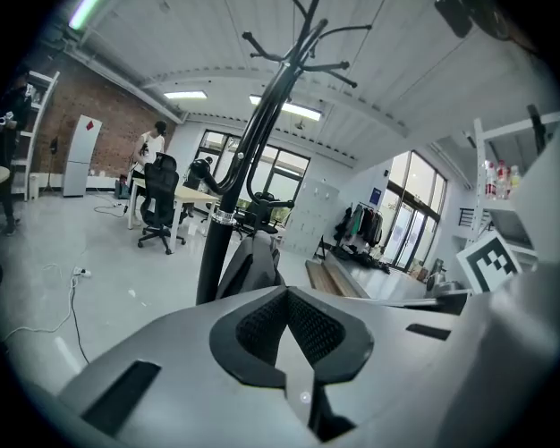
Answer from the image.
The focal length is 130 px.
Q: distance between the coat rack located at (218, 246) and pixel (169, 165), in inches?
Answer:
Approx. 60.5 in
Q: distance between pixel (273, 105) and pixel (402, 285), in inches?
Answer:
Approx. 160.1 in
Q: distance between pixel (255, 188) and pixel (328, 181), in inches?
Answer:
Approx. 80.7 in
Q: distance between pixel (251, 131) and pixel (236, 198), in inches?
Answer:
Approx. 5.2 in
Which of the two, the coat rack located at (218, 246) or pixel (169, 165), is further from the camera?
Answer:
Pixel (169, 165)
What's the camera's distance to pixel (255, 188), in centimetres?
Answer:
Approx. 377.7 cm
